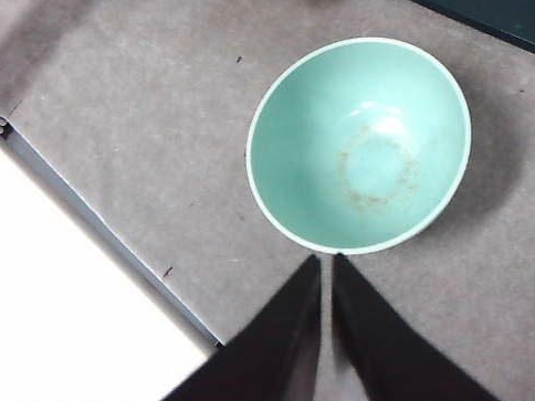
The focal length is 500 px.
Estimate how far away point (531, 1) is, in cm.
30.7
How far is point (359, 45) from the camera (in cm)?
27.8
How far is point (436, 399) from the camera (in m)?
0.067
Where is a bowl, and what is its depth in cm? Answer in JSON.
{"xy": [357, 144], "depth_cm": 31.1}
